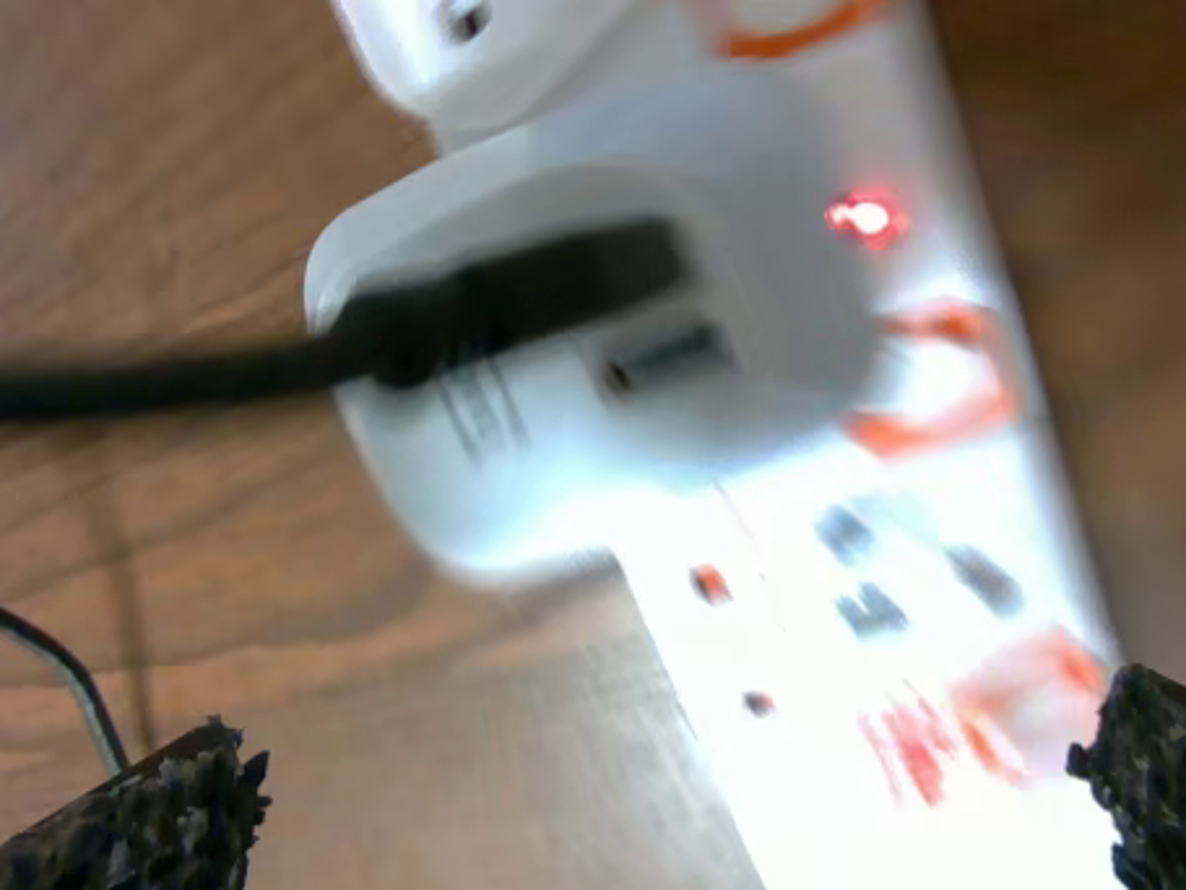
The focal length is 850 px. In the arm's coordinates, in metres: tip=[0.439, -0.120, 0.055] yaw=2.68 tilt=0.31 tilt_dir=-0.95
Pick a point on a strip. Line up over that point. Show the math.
Strip: pixel (909, 625)
Spot straight below the gripper: (712, 613)
Offset right in the picture ≈ 0.029 m
Offset up in the picture ≈ 0.002 m
Picture right, in the arm's axes = (cos(yaw), sin(yaw)) = (cos(2.68), sin(2.68)) = (-0.895, 0.445)
Picture up, in the arm's axes = (-sin(yaw), cos(yaw)) = (-0.445, -0.895)
Move = offset right · picture right + offset up · picture up = 0.029 · (-0.895, 0.445) + 0.002 · (-0.445, -0.895) = (-0.027, 0.011) m
Goal = tip + move = (0.439, -0.120) + (-0.027, 0.011) = (0.412, -0.109) m
Length of the move = √((-0.027)² + 0.011²) = 0.029 m
Lined up before moving (within 0.02 m)? 0.029 ≥ 0.02, so no
